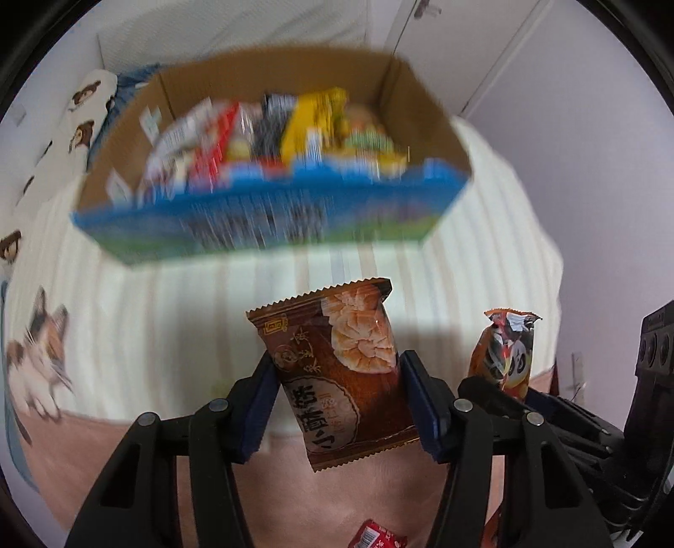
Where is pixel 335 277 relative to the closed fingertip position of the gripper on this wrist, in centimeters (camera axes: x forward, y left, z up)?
(11.8, 0.5, 4.5)

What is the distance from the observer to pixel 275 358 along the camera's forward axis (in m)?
0.106

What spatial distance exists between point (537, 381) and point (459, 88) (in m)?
2.179

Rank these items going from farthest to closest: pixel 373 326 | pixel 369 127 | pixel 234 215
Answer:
pixel 369 127 → pixel 234 215 → pixel 373 326

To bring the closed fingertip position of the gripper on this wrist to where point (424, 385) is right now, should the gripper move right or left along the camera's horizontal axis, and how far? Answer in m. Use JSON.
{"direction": "right", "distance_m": 0.032}

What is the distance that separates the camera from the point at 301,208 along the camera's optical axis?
0.188 metres

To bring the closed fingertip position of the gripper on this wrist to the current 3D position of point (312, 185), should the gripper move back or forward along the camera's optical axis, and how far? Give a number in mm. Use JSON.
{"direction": "forward", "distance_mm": 34}

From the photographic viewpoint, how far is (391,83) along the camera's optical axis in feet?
0.919

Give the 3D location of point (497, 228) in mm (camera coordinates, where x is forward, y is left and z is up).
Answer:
(295, -211, 79)

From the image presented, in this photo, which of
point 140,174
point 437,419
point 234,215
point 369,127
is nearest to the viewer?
point 437,419

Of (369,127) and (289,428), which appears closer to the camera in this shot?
(289,428)

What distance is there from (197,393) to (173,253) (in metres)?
0.139

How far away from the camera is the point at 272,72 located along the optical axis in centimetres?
25.1

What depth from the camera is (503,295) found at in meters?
0.268

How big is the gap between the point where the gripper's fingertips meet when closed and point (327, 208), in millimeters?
116

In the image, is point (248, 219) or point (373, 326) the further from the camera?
point (248, 219)

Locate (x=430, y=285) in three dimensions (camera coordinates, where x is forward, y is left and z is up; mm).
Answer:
(258, -94, 2)

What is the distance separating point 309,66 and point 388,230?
260mm

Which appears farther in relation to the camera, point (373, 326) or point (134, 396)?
point (134, 396)

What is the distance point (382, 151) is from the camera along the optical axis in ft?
0.860

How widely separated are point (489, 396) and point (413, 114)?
0.305 meters

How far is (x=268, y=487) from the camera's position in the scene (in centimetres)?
19.3

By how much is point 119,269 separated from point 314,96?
342 mm

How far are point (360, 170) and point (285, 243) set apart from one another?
11.2cm

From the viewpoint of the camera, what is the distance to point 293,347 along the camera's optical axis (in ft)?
0.348

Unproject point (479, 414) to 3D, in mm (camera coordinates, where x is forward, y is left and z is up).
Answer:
(68, -45, -41)

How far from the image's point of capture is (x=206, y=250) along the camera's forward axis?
22.5 cm
